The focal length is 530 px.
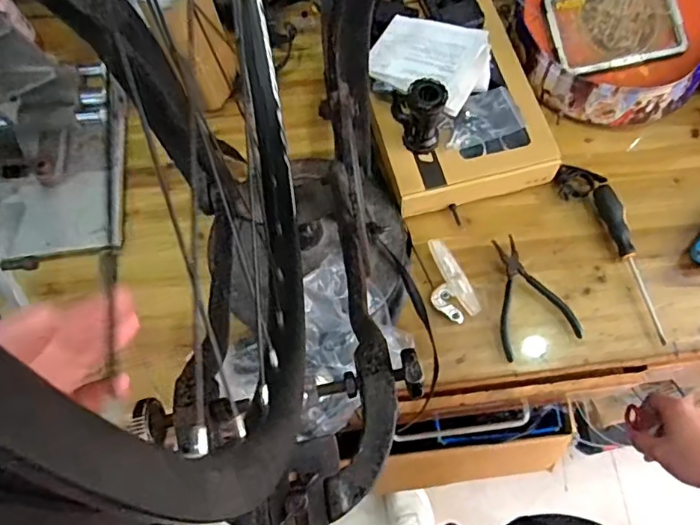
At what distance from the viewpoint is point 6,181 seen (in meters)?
0.776

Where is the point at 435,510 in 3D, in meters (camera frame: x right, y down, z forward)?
(0.225, 0.637, 1.333)

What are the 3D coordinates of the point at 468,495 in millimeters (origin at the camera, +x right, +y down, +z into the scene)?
(311, 601, 1331)

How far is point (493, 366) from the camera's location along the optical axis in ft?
2.166

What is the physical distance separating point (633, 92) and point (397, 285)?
0.416 m

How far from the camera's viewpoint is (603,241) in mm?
699

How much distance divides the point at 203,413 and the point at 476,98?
0.593 m

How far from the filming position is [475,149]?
70.7 cm

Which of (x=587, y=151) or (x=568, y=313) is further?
(x=587, y=151)

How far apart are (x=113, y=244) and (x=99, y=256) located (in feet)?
0.074

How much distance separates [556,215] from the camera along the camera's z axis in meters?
0.713

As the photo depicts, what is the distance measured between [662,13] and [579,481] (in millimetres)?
1070

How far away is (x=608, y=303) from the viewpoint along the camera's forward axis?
668 millimetres

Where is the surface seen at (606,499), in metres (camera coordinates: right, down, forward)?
(0.651, 0.599, 1.264)

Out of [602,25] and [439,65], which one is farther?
[602,25]

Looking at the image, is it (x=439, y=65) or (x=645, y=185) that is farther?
(x=645, y=185)

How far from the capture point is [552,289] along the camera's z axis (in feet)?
2.203

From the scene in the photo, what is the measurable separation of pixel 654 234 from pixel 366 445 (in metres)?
0.659

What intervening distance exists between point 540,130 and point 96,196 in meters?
0.604

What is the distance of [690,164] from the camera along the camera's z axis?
72.6cm

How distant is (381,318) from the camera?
25.22 inches
